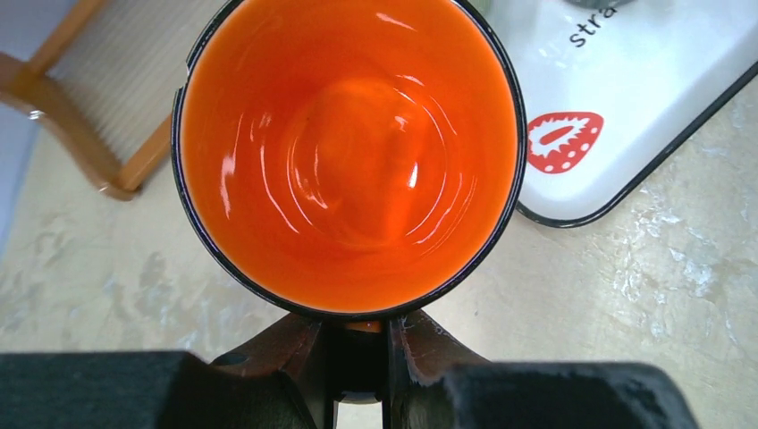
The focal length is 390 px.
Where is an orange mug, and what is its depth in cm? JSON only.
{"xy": [349, 130], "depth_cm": 13.5}
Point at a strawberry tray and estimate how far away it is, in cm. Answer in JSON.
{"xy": [633, 69], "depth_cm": 27.9}
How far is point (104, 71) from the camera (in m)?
0.380
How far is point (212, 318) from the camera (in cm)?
33.8
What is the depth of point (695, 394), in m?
0.257
